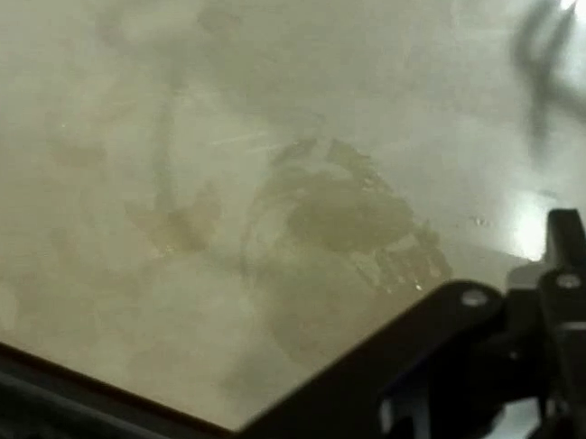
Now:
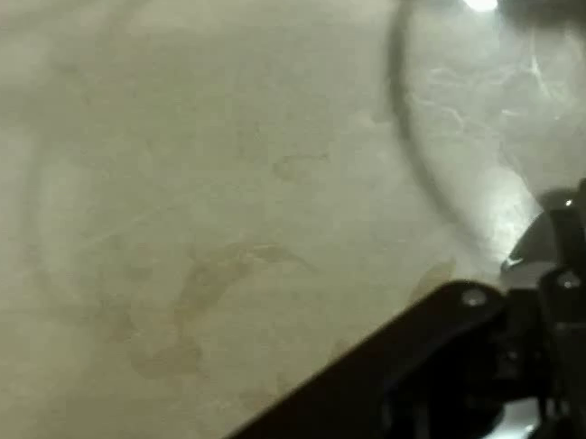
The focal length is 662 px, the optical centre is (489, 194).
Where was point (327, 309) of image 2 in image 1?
[207, 151]
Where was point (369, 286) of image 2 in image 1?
[244, 142]
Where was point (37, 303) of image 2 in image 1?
out of view
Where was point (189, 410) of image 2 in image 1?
[82, 203]
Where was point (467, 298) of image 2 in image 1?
on the gripper
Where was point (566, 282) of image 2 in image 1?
on the gripper
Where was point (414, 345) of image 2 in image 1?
on the gripper
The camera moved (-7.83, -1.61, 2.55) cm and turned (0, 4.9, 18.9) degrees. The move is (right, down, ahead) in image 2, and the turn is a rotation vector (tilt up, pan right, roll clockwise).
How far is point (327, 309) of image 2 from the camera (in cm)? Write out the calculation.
In image 1: (207, 151)
Lens distortion: small
Without the rotation = (207, 151) rotated by (0, -4.9, -18.9) degrees = (140, 256)
Disparity in x = 140 - 327 = -187 px
Pixels from centre = 140 - 489 = -349 px
Depth = (focal length * move right - pixels from centre * move ahead) / disparity = (662 * (-7.83) - (-349) * 2.55) / (-187) = (-5183.46 - (-889.95)) / (-187) = -4293.51 / (-187) = 23.0 cm
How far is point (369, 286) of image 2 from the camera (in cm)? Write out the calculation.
In image 1: (244, 142)
Lens distortion: small
Without the rotation = (244, 142) rotated by (0, -4.9, -18.9) degrees = (174, 235)
Disparity in x = 174 - 369 = -195 px
Pixels from centre = 174 - 489 = -315 px
Depth = (focal length * move right - pixels from centre * move ahead) / disparity = (662 * (-7.83) - (-315) * 2.55) / (-195) = (-5183.46 - (-803.25)) / (-195) = -4380.21 / (-195) = 22.5 cm
